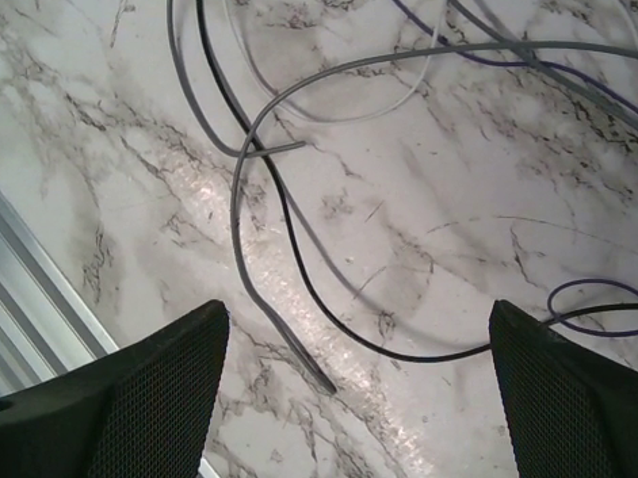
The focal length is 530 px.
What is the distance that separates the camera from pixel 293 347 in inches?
10.65

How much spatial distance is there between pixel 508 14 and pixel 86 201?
0.770ft

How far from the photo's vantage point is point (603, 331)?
223 millimetres

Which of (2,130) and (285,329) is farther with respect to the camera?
(2,130)

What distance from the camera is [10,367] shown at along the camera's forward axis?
1.088 feet

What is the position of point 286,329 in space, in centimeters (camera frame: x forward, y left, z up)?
(27.1, 1.6, -4.6)

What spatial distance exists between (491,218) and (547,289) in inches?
1.59

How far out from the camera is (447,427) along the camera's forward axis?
24.9 centimetres

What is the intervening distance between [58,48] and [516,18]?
235 mm

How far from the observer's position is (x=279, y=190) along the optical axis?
0.261m

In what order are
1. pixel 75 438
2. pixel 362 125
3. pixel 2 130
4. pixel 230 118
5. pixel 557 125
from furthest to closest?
pixel 2 130, pixel 230 118, pixel 362 125, pixel 557 125, pixel 75 438

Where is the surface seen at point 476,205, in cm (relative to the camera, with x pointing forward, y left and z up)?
(23.5, -7.1, 1.5)

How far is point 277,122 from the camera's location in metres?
0.262

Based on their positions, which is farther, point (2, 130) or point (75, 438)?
point (2, 130)

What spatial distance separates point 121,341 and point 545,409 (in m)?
0.256

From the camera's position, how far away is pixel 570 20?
215mm

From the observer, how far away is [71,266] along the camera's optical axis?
1.011ft

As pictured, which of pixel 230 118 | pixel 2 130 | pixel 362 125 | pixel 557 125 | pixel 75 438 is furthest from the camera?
pixel 2 130

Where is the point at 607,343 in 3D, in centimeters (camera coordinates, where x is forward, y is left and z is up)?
(22.3, -12.7, -4.6)

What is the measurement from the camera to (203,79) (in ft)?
0.891

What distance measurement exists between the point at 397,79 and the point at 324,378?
5.86 inches

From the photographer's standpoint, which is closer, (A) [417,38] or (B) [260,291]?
(A) [417,38]

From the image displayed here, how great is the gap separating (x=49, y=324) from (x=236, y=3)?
0.209 metres
